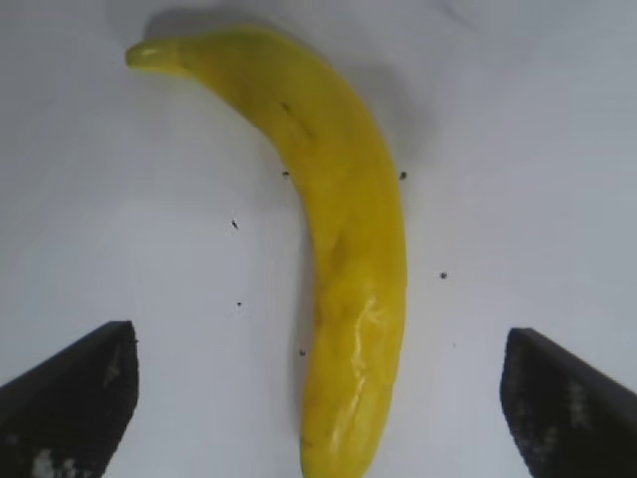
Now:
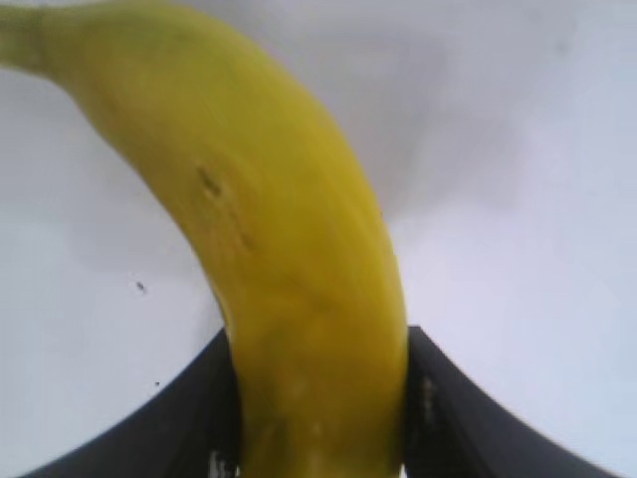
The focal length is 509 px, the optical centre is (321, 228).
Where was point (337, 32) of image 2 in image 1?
[378, 43]
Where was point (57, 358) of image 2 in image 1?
[164, 279]
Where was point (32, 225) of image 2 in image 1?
[158, 175]
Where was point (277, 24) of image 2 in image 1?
[337, 37]
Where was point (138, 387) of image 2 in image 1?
[222, 305]
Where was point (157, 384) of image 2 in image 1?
[236, 303]
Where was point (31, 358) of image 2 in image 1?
[145, 278]
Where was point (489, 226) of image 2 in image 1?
[486, 183]
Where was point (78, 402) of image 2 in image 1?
[175, 316]
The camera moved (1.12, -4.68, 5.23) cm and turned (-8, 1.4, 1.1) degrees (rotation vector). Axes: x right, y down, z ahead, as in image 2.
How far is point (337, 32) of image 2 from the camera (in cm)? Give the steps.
In image 1: (378, 43)
Lens distortion: small
Without the rotation = (378, 43) rotated by (8, -1.4, -1.1) degrees = (364, -43)
Shift in y = -43 - 32 = -75 px
Pixels from centre = -43 - 228 = -271 px
Depth = (focal length · move down - pixels from centre · move ahead) / shift = (509 · (-4.68) - (-271) · 5.23) / (-75) = (-2382.12 - (-1417.33)) / (-75) = -964.79 / (-75) = 12.9 cm
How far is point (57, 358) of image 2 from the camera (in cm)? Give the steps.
In image 1: (164, 279)
Lens distortion: small
Without the rotation = (164, 279) rotated by (8, -1.4, -1.1) degrees = (151, 211)
Shift in y = 211 - 358 = -147 px
Pixels from centre = 211 - 228 = -17 px
Depth = (focal length · move down - pixels from centre · move ahead) / shift = (509 · (-4.68) - (-17) · 5.23) / (-147) = (-2382.12 - (-88.91)) / (-147) = -2293.21 / (-147) = 15.6 cm
